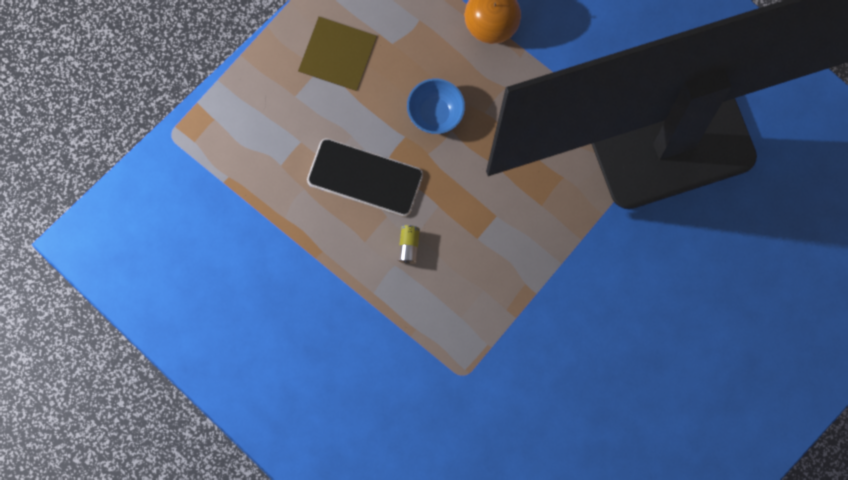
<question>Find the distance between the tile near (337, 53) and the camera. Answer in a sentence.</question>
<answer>I'd estimate 2.7 m.</answer>
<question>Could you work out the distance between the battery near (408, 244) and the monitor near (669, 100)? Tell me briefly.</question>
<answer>About 0.4 m.</answer>
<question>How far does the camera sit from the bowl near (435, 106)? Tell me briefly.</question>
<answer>Roughly 2.7 m from the viewpoint.</answer>
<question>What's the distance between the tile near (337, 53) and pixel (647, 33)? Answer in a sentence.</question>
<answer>I'd say 0.5 m.</answer>
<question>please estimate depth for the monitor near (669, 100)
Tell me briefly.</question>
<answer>Looks like 2.5 m.</answer>
